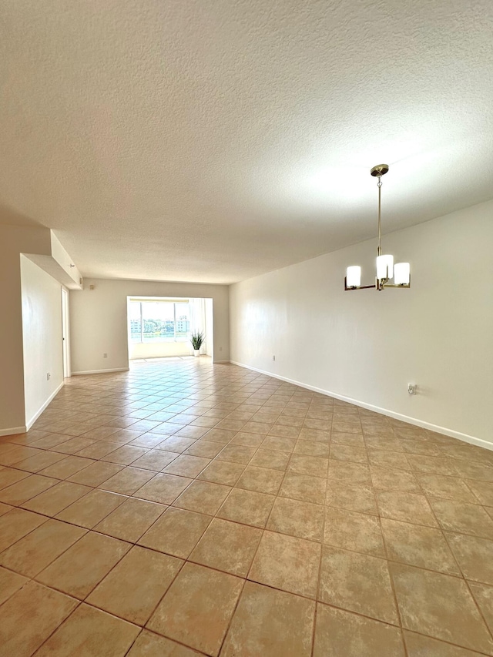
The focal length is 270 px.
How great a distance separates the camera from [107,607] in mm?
1261

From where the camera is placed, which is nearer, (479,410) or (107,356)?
(479,410)

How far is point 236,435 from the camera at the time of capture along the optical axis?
3191 millimetres

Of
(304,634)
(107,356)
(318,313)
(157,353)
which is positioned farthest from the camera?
(157,353)

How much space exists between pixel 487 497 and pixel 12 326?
492 centimetres

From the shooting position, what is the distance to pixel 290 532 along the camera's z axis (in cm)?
172

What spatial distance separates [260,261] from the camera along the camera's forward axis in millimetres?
5266

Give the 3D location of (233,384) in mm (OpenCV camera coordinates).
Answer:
(-290, 1211, 5852)

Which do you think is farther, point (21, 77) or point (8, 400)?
point (8, 400)

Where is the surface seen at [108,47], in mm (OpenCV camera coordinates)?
(-561, -1147, 1108)

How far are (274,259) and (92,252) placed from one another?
10.3 feet

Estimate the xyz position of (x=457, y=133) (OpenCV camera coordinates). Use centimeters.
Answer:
(130, -120, 167)

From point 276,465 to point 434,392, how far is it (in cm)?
211

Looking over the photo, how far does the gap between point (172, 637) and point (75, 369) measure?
23.2 feet

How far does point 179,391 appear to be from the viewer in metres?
5.34

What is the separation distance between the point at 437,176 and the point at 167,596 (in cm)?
328

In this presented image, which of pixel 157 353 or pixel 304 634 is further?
pixel 157 353

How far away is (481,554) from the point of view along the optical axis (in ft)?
5.09

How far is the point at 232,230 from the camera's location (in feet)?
11.3

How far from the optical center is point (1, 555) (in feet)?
5.09

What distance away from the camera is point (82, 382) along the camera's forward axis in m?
6.14

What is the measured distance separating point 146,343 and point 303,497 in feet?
28.9

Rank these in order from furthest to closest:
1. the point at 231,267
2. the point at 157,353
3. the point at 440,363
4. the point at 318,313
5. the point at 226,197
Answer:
the point at 157,353 > the point at 231,267 > the point at 318,313 > the point at 440,363 > the point at 226,197
